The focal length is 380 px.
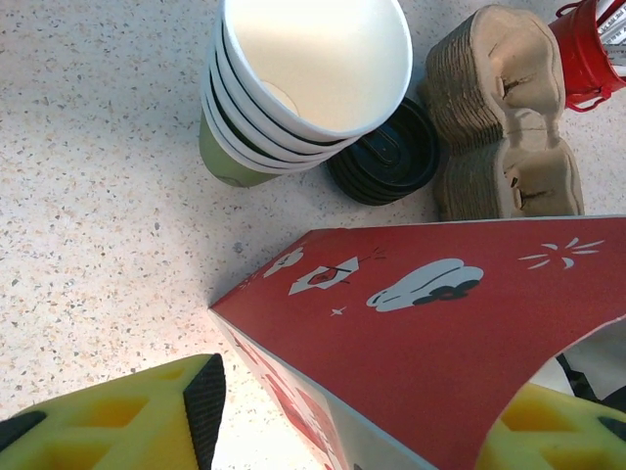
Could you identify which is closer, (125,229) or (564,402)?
(564,402)

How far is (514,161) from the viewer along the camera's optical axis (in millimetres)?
326

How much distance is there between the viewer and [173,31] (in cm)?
30.4

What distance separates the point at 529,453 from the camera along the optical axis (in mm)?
54

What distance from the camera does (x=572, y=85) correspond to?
0.377 metres

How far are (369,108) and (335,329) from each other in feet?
0.325

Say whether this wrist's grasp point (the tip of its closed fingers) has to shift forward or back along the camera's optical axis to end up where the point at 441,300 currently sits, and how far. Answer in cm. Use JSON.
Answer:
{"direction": "forward", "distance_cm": 1.9}

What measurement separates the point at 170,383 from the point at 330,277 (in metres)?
0.118

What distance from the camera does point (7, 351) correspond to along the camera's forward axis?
24.3 centimetres

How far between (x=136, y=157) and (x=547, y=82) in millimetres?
357

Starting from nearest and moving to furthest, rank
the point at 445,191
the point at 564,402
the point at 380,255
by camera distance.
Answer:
1. the point at 564,402
2. the point at 380,255
3. the point at 445,191

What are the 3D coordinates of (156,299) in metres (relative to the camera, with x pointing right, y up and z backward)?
(-0.116, -0.048, -0.281)

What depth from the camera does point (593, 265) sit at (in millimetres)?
88

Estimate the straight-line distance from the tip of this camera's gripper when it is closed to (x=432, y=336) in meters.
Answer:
0.032

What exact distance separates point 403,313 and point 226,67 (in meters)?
0.120

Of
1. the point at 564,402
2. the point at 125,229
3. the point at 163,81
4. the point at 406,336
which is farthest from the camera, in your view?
the point at 163,81

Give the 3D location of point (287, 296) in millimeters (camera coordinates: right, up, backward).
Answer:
(-14, -33, -202)

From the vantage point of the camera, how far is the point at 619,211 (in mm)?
530

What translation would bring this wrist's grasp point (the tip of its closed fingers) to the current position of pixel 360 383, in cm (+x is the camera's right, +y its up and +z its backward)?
(1.1, -0.5, -0.7)

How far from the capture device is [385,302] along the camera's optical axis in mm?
131

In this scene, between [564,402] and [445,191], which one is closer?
[564,402]

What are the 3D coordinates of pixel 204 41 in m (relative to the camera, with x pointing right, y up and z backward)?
(-0.090, 0.160, -0.313)

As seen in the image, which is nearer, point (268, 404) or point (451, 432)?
point (451, 432)

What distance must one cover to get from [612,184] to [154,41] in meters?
0.600

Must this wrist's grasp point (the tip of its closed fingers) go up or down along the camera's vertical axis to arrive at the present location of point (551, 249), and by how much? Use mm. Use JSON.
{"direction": "up", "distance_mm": 30}

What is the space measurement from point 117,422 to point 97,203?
240 mm

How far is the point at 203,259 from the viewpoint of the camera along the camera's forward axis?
0.298 meters
